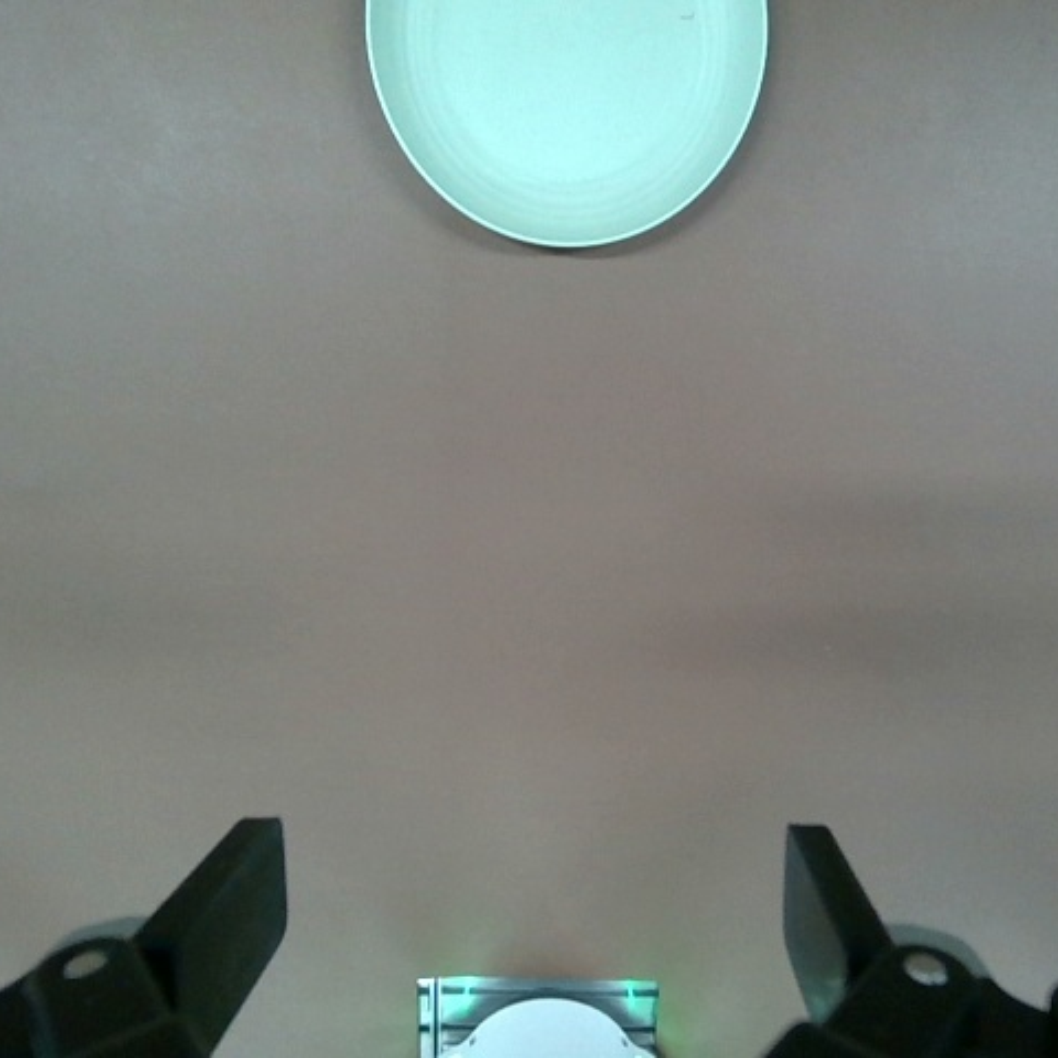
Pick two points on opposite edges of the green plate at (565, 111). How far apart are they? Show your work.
True size ≈ 21.0 cm
Edges: (389, 124), (748, 124)
Size in pixels = 748 − 389 = 359 px
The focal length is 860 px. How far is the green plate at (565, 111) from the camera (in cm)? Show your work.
Depth = focal length × true size ÷ size in pixels = 860 × 21.0 ÷ 359 = 50.3 cm
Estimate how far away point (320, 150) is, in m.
0.510
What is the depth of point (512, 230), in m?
0.513
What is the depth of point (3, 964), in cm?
66.9
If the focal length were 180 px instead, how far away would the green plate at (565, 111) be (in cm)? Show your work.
Depth = focal length × true size ÷ size in pixels = 180 × 21.0 ÷ 359 = 10.5 cm
